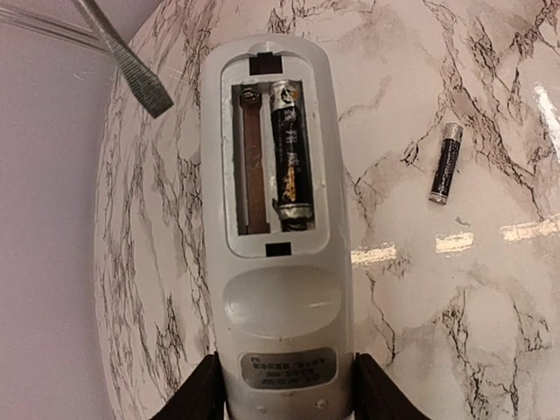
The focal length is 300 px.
straight-line distance the remote control @ [278, 306] to the counter @ [455, 332] (inches): 4.2
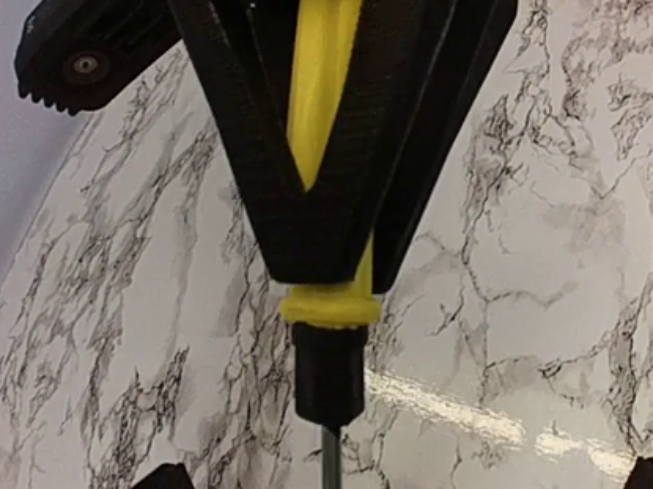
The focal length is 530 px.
straight-line distance the yellow-handled screwdriver @ [328, 71] to the surface at [95, 371] (inches): 16.8
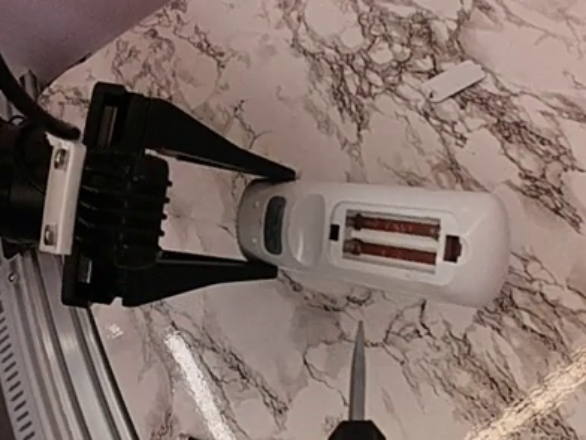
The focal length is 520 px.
straight-line distance the surface at [459, 313] to the surface at [408, 328] (inches): 1.5
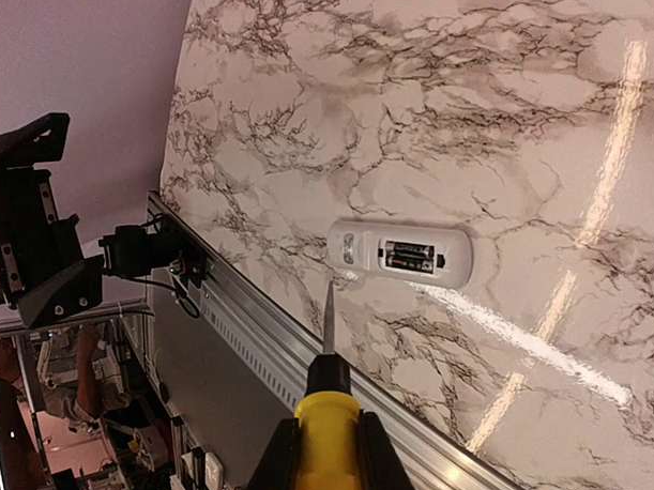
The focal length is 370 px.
straight-line distance the surface at [34, 207] to the surface at [176, 336] (inches): 22.5
